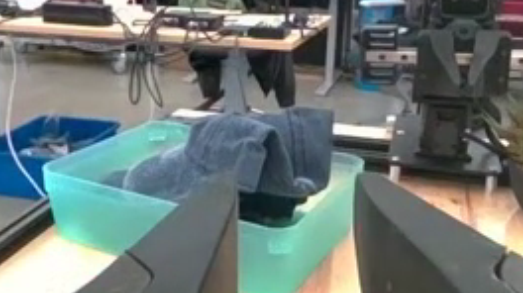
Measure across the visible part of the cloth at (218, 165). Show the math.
Physical span ≈ 17.9 cm
Edge pixels: (137, 165), (329, 165)
Apparent span = 329 - 137 = 192 px
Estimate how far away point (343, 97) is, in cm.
392.9
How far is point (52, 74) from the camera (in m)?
4.518
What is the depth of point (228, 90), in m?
2.602
